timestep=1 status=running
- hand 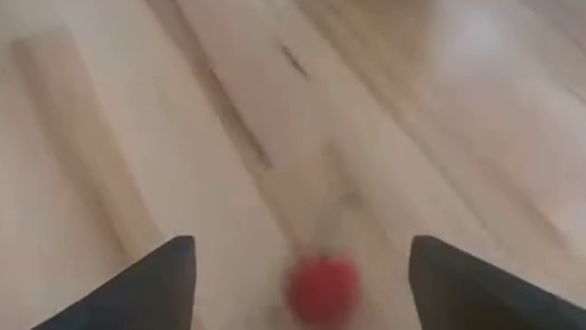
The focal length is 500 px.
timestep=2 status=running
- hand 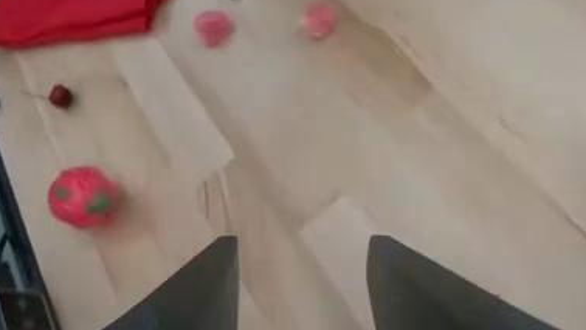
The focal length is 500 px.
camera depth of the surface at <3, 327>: 34.0 cm
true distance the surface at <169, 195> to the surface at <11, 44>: 28.2 cm
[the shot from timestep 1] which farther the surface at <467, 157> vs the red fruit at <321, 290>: the surface at <467, 157>
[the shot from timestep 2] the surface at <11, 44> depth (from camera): 51.8 cm
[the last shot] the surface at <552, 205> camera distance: 30.0 cm
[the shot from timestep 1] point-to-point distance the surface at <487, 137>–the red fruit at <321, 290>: 10.9 cm
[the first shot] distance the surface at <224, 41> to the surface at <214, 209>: 9.6 cm
